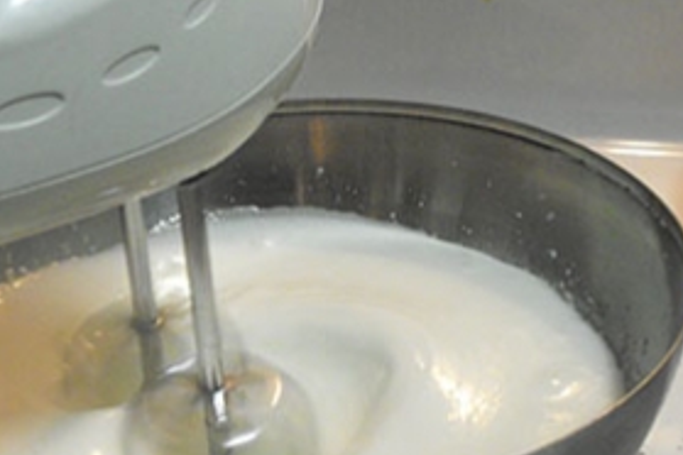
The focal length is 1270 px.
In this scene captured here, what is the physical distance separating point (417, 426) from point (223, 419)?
6 cm

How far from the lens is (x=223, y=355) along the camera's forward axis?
1.37ft

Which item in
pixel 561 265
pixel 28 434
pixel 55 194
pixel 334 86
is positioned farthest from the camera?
pixel 334 86

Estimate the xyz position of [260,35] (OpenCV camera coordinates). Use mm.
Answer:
(-17, -39, 261)

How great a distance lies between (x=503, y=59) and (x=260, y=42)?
1.27 ft

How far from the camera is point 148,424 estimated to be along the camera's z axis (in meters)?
0.39

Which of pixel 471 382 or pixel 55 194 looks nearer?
pixel 55 194

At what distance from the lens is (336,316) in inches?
17.5

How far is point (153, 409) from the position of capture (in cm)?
39

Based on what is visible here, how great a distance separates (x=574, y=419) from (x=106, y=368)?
16 cm

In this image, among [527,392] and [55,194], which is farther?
[527,392]

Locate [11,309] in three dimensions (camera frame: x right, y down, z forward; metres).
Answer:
(-0.12, 0.03, 0.45)

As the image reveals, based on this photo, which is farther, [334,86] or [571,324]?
[334,86]

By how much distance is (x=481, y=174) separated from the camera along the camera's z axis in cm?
46

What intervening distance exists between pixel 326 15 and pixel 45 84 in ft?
1.35

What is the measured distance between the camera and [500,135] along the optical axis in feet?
1.46

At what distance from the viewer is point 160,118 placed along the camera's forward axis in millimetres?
249

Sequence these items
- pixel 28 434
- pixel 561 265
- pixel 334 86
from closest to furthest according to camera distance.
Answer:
pixel 28 434 < pixel 561 265 < pixel 334 86

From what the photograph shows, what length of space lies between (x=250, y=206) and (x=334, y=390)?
12cm

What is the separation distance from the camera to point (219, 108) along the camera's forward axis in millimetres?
259

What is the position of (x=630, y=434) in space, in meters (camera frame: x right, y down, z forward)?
(0.07, 0.05, 0.29)

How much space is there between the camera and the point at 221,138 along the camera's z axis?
27cm
